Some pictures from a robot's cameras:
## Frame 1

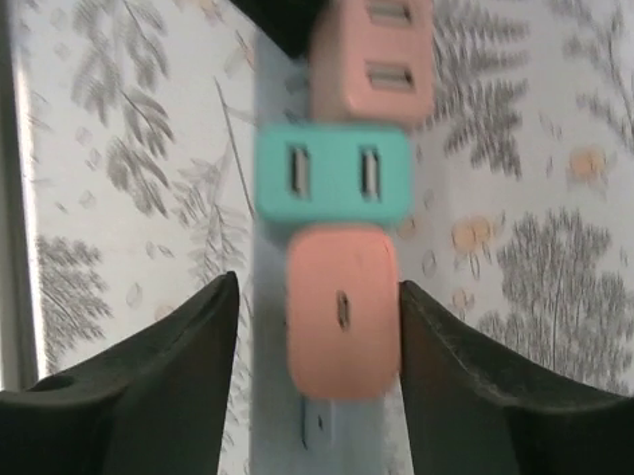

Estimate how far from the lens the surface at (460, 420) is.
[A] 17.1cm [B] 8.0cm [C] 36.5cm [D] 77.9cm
[B] 8.0cm
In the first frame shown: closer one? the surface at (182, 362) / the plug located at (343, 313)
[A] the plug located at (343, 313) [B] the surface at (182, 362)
[B] the surface at (182, 362)
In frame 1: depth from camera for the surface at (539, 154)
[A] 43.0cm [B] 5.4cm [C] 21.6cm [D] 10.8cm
[C] 21.6cm
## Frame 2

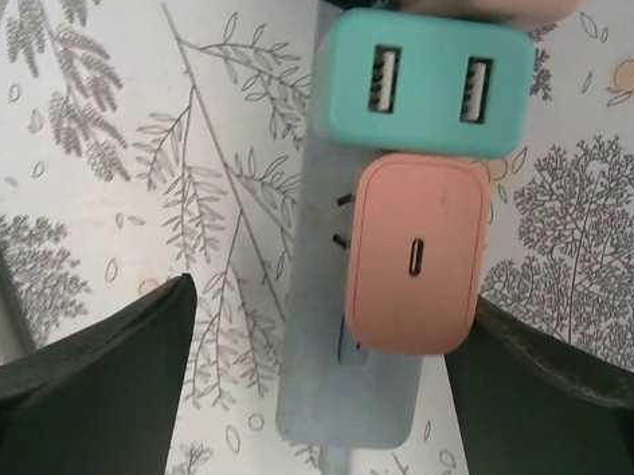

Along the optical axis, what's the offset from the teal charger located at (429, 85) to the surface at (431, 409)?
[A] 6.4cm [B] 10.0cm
[B] 10.0cm
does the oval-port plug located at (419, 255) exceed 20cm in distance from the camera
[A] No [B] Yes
[A] No
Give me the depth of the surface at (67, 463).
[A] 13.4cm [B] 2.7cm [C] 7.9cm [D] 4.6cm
[C] 7.9cm
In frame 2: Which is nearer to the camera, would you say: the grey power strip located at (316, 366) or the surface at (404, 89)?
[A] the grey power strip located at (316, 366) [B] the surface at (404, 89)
[B] the surface at (404, 89)
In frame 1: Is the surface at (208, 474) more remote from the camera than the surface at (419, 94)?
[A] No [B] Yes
[A] No
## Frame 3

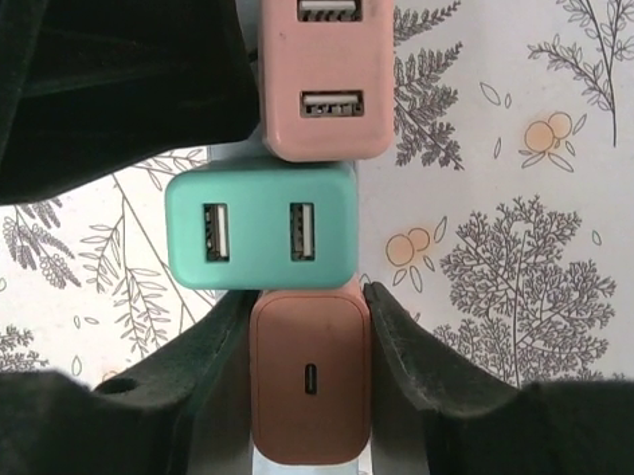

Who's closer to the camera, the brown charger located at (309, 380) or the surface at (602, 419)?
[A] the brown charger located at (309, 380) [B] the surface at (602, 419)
[B] the surface at (602, 419)
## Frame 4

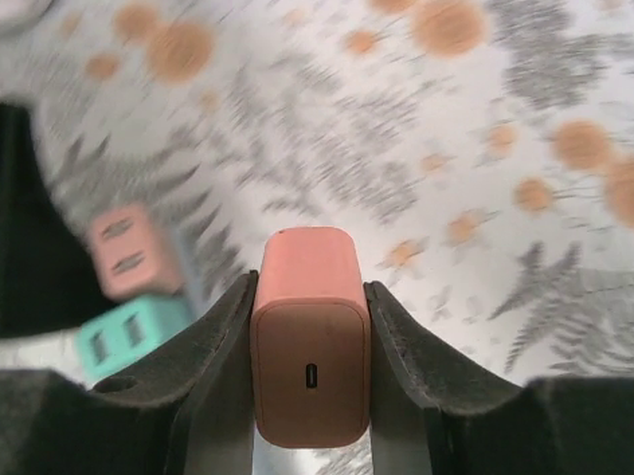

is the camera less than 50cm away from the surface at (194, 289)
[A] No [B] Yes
[B] Yes
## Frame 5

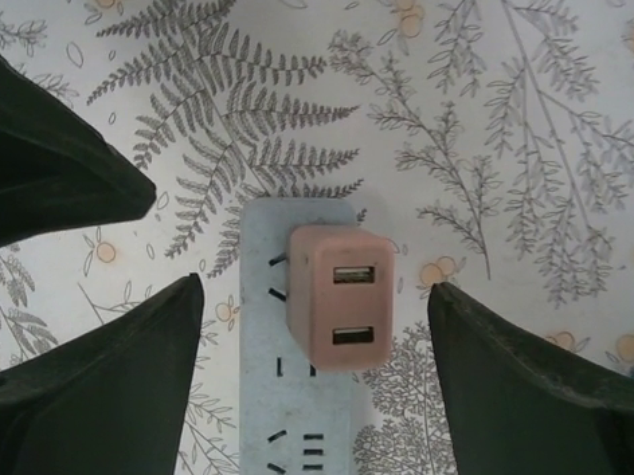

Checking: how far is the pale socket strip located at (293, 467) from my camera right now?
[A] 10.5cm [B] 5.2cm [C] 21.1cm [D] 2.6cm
[C] 21.1cm
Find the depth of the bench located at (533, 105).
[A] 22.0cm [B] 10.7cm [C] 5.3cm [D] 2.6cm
[A] 22.0cm
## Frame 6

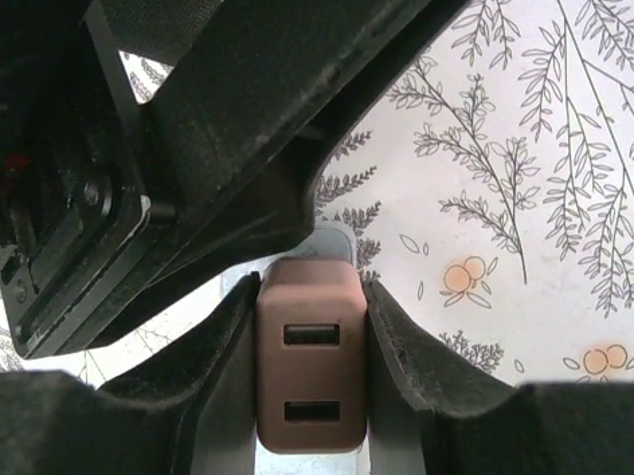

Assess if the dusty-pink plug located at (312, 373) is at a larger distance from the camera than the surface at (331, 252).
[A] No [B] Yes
[A] No
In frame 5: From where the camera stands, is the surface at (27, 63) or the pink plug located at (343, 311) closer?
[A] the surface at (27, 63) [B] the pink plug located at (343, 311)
[B] the pink plug located at (343, 311)
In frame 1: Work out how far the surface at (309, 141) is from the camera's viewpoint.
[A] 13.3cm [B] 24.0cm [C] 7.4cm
[A] 13.3cm
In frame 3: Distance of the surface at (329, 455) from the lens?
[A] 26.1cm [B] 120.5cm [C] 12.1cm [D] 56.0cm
[C] 12.1cm
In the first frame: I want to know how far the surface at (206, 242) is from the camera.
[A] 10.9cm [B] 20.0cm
[B] 20.0cm
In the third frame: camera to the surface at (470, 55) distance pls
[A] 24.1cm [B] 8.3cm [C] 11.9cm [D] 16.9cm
[D] 16.9cm
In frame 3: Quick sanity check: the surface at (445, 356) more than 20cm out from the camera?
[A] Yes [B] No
[B] No
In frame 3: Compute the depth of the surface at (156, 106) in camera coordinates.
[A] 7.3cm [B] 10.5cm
[B] 10.5cm
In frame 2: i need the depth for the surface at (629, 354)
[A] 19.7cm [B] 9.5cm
[A] 19.7cm
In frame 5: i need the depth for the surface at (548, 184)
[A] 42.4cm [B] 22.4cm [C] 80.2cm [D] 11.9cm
[B] 22.4cm
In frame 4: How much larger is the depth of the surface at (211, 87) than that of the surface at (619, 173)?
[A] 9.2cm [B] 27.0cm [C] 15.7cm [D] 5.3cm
[D] 5.3cm
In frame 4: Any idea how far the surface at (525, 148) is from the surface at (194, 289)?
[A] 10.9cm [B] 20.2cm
[B] 20.2cm
